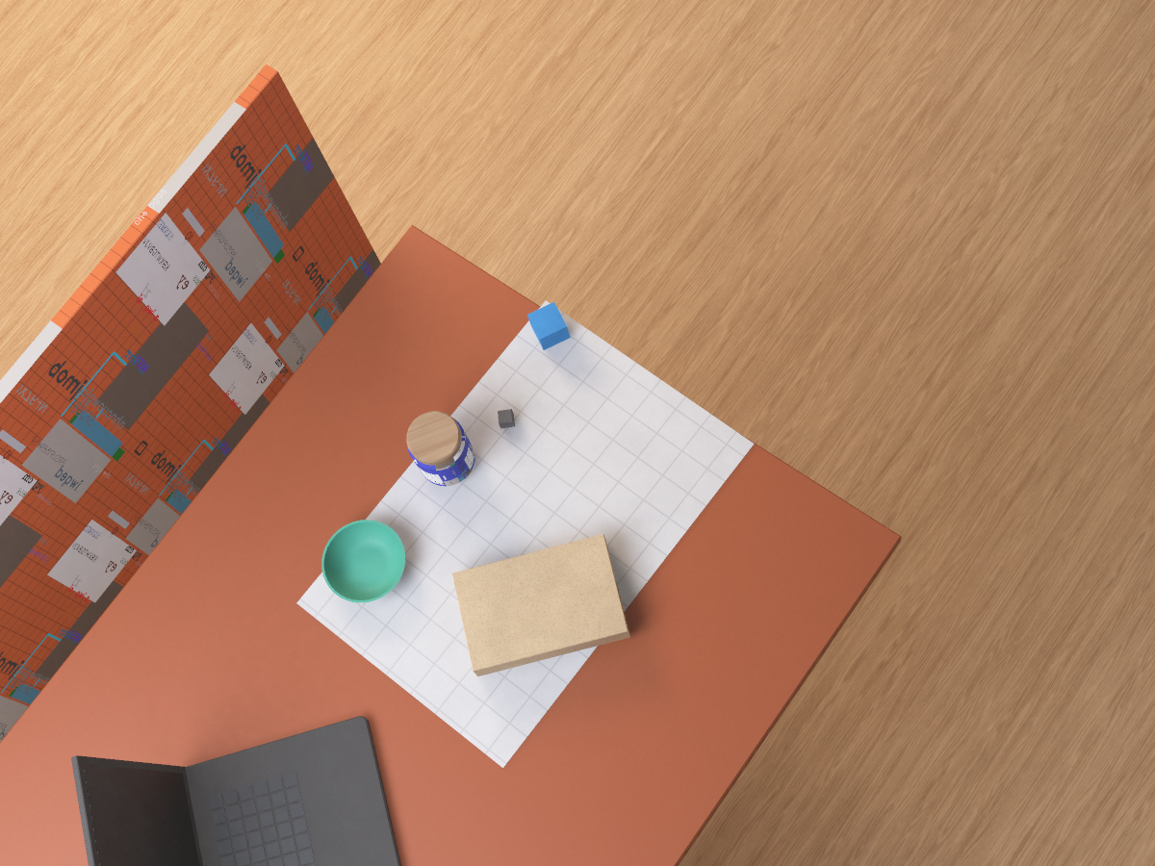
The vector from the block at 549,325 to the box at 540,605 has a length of 0.37 m.
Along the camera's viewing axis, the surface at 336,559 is 2.11 m out.
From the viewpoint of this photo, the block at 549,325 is 2.15 m away.
